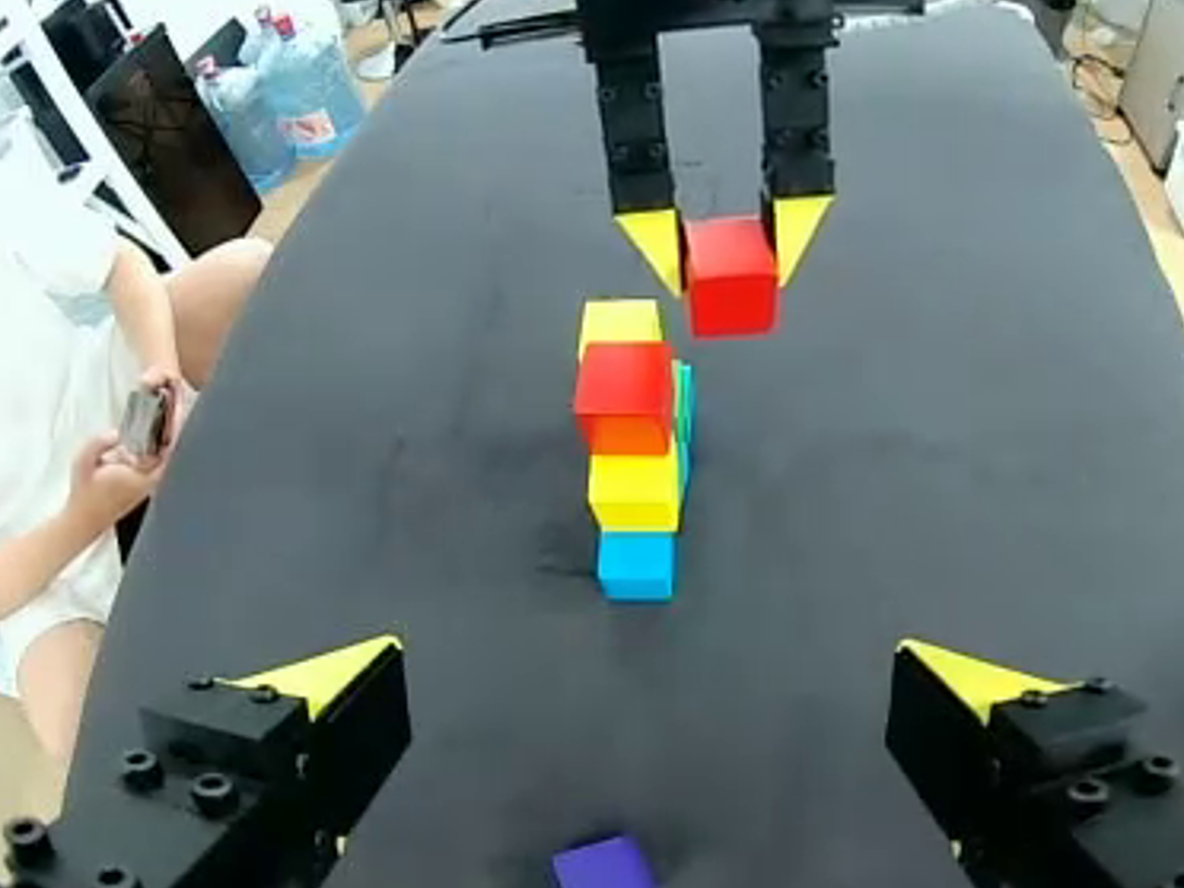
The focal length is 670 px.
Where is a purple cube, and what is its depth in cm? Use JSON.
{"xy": [603, 876], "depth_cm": 21.3}
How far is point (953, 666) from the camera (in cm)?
8.8
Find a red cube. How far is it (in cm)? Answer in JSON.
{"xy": [730, 262], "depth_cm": 22.3}
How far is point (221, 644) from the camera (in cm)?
30.3
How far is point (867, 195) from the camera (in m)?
0.436
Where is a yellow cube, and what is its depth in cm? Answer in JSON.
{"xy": [631, 488], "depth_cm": 23.8}
